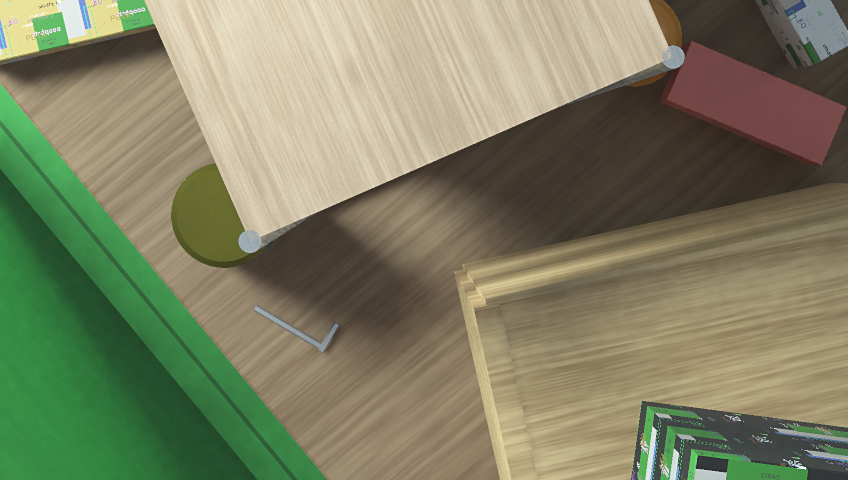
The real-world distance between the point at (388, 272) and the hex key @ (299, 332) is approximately 0.07 metres.
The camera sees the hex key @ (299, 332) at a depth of 1.68 metres.
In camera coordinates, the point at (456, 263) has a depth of 1.68 metres.
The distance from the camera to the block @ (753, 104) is 1.63 metres.
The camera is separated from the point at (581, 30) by 1.00 metres.
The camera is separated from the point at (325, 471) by 1.69 metres.
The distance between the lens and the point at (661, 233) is 1.51 metres.
